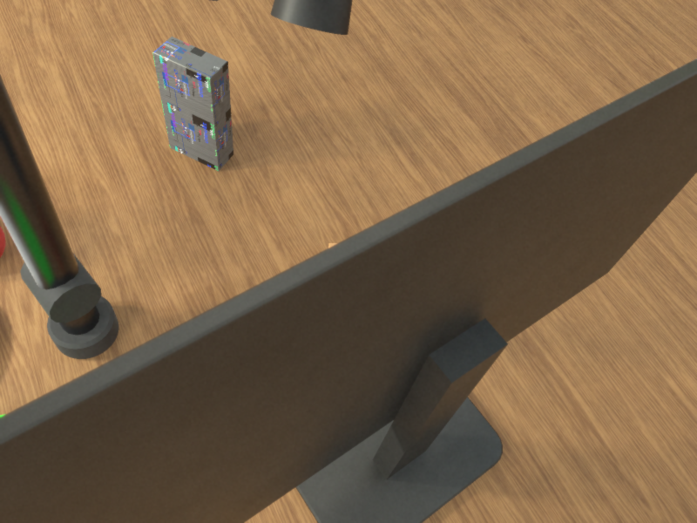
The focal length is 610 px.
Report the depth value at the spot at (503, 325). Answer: 0.53m
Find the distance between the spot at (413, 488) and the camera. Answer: 0.64m
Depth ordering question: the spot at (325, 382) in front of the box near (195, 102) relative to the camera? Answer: yep
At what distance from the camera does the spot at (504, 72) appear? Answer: 1.05m
